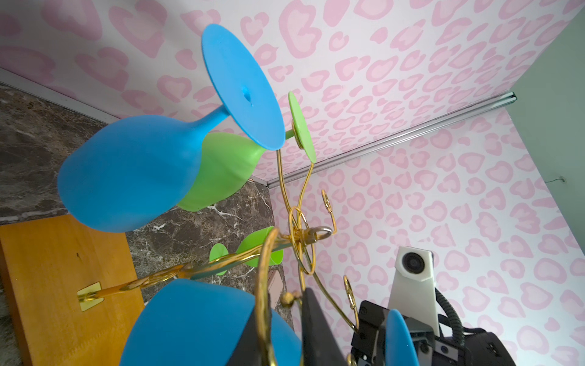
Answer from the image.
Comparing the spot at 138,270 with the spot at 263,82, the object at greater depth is the spot at 138,270.
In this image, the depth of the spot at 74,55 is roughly 29.0 centimetres.
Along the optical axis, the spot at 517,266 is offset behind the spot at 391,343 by 50.5 centimetres.
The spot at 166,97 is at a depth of 39.7 centimetres.
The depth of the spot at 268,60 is 38.0 centimetres.
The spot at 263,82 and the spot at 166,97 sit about 33.8 centimetres from each other.
